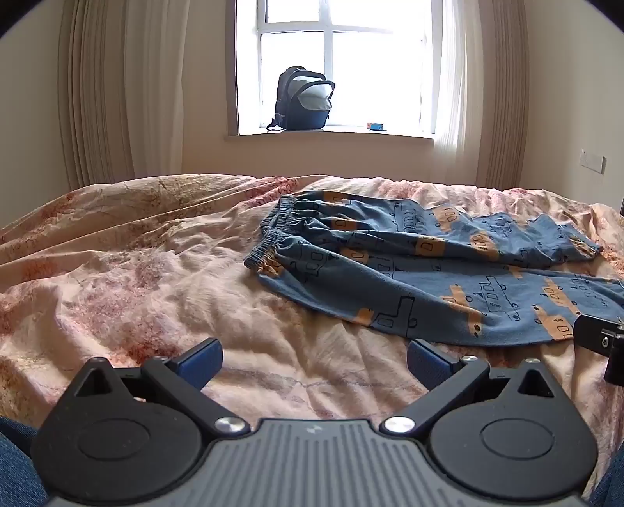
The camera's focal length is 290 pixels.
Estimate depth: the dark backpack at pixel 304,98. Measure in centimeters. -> 156 centimeters
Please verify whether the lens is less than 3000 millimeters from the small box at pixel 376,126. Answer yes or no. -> yes
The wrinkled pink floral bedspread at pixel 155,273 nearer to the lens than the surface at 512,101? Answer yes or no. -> yes
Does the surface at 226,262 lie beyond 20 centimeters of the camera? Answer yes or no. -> yes
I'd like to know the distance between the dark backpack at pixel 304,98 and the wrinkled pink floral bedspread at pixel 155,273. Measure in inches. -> 63 inches
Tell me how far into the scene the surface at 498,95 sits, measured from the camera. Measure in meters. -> 1.24 meters
